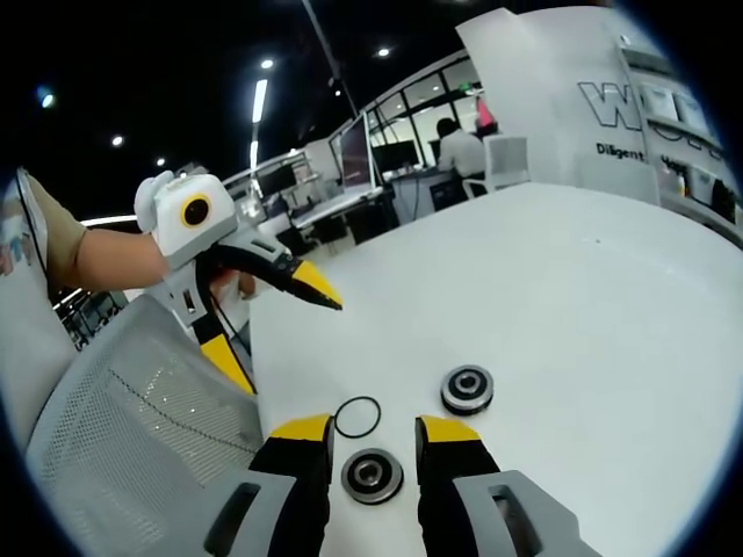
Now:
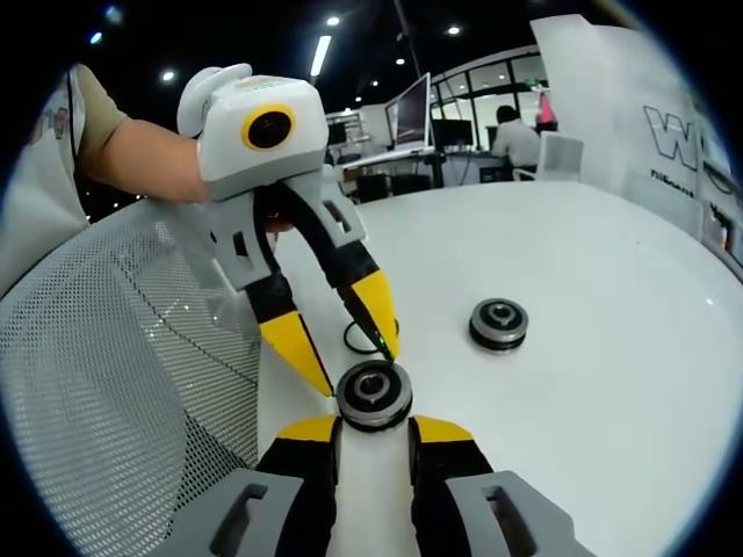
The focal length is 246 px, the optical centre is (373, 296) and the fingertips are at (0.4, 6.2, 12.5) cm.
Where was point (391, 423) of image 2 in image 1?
[388, 497]
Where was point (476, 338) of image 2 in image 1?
[449, 409]
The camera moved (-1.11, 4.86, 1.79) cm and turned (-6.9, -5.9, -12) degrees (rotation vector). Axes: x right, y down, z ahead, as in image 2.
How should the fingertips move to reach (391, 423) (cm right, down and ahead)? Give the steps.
Same point in image 1: (388, 497)
Lens distortion: too large to triangulate
Depth ~ 11.6 cm
Right of the camera ~ 0.9 cm
Down from the camera ~ 6.6 cm
Offset = (right, down, depth) - fingertips = (0.9, 6.6, 11.6) - (0.4, 6.2, 12.5) = (0.5, 0.4, -0.9) cm
Between the fingers? yes
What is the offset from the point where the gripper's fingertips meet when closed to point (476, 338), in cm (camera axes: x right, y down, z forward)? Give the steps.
Same point in image 1: (449, 409)
Lens distortion: too large to triangulate
Depth ~ 15.5 cm
Right of the camera ~ 7.0 cm
Down from the camera ~ 2.9 cm
Offset = (right, down, depth) - fingertips = (7.0, 2.9, 15.5) - (0.4, 6.2, 12.5) = (6.6, -3.3, 3.0) cm
Between the fingers? no
